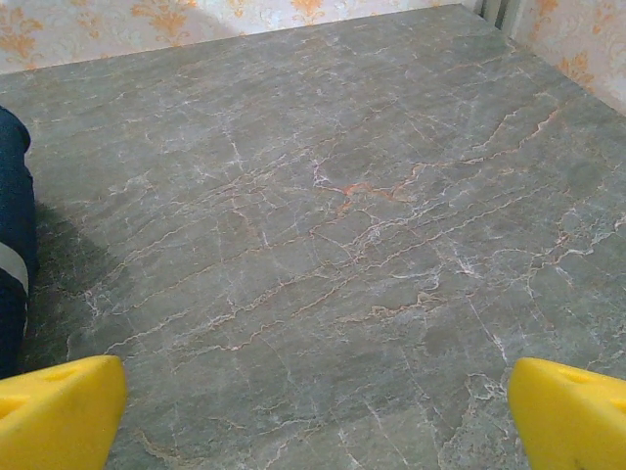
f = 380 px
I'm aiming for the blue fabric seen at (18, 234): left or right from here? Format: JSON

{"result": "left"}

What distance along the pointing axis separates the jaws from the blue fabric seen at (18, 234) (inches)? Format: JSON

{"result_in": 2.6}

